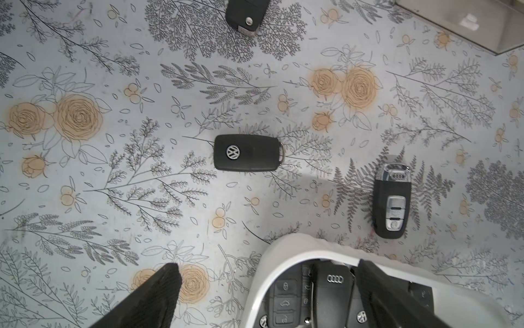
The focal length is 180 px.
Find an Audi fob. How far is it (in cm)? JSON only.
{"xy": [392, 188], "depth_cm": 19.8}
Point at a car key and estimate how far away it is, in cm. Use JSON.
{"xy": [244, 11], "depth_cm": 16.8}
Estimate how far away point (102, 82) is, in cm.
17.0
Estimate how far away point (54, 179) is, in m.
0.168
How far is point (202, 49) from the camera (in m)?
0.180
